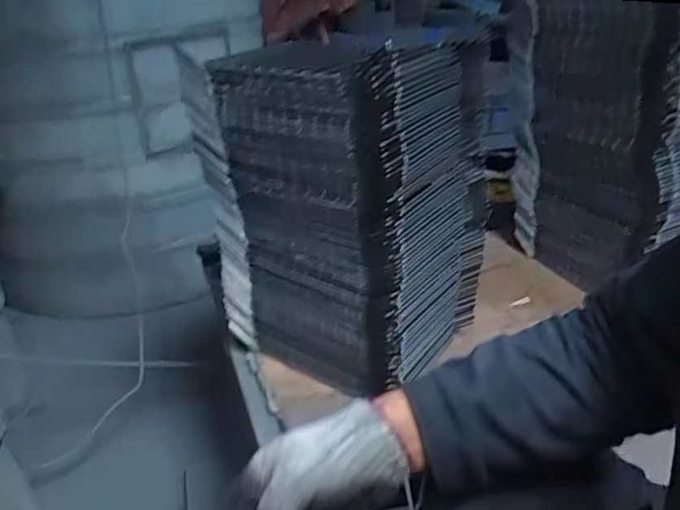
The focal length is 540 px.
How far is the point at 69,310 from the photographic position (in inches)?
65.07

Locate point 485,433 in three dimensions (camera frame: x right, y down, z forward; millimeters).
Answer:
(110, 136, 420)

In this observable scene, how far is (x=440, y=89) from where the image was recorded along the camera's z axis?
61.2cm

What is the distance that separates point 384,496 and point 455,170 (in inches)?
17.13

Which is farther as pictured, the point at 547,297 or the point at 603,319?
the point at 547,297

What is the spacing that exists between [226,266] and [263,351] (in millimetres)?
140

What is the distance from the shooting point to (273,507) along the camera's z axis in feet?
1.26

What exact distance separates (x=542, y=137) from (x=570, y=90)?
0.09 m

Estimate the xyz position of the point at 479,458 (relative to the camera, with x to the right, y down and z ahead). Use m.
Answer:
(0.108, 0.159, 0.431)

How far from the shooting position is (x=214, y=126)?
617mm

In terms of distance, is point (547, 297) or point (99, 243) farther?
point (99, 243)

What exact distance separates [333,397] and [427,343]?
0.14 meters

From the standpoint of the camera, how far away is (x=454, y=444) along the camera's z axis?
414 millimetres

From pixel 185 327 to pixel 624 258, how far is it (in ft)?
4.07

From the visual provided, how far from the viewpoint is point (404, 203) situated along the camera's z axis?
604 mm

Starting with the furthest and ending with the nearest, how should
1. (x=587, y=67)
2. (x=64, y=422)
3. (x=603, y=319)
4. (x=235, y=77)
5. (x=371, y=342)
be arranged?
(x=64, y=422)
(x=587, y=67)
(x=371, y=342)
(x=235, y=77)
(x=603, y=319)

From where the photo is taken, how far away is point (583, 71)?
0.87 m

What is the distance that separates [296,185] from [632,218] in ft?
1.74

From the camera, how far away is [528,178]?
999 millimetres

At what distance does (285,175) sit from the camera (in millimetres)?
614

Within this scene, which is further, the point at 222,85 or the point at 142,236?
the point at 142,236

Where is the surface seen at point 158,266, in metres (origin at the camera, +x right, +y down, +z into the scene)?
(-0.524, 0.034, 1.553)

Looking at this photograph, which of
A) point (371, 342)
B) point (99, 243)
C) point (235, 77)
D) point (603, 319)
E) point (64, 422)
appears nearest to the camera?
point (603, 319)
